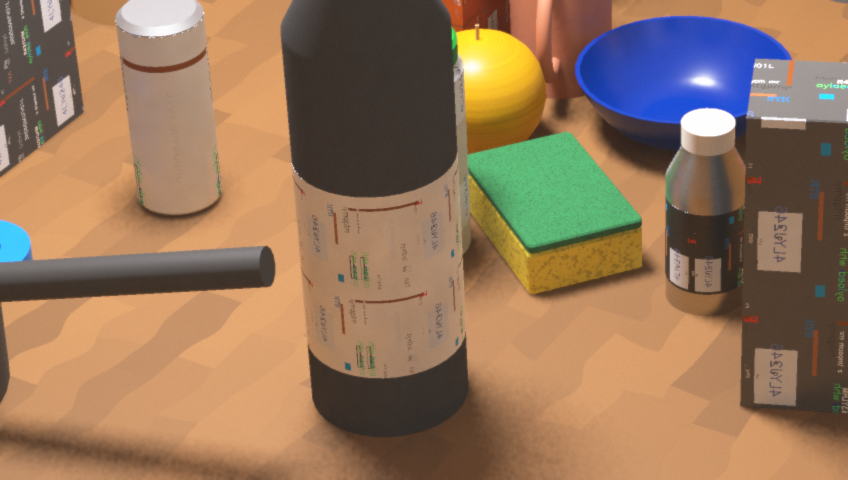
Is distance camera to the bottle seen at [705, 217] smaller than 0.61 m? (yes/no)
No.
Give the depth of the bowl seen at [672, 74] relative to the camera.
1.76 m.
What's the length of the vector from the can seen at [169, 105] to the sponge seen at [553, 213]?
0.24 m.
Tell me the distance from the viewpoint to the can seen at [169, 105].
1.61 m.
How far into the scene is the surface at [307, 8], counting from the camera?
1.35 m.
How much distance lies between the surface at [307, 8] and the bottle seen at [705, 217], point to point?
0.29 m.
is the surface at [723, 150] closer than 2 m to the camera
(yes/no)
Yes.
